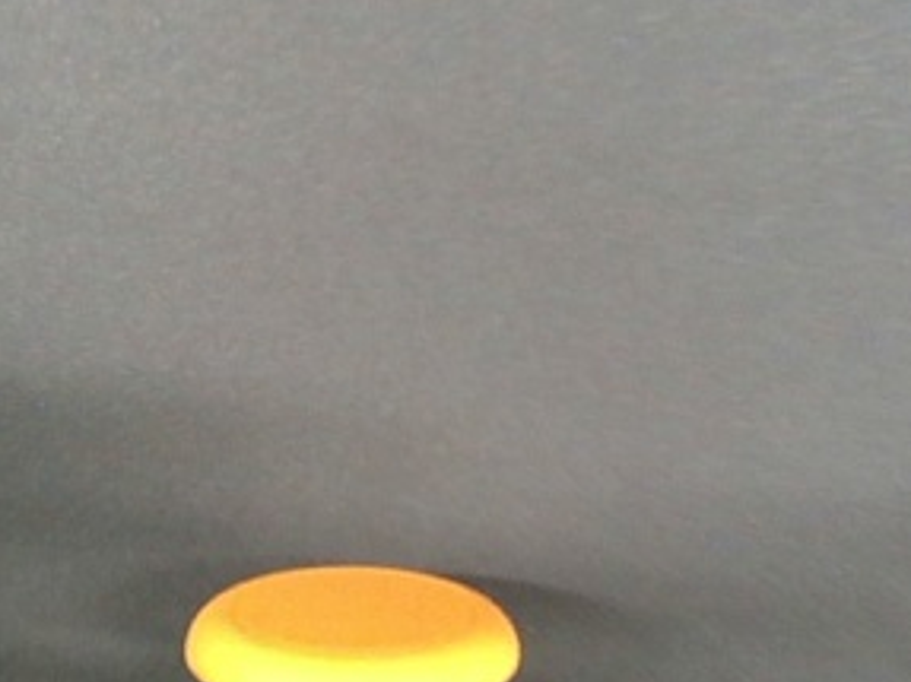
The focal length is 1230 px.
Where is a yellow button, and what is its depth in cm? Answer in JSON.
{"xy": [353, 658], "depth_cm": 14.0}
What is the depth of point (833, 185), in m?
0.171
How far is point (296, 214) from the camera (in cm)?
17.6
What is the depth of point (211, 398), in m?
0.179
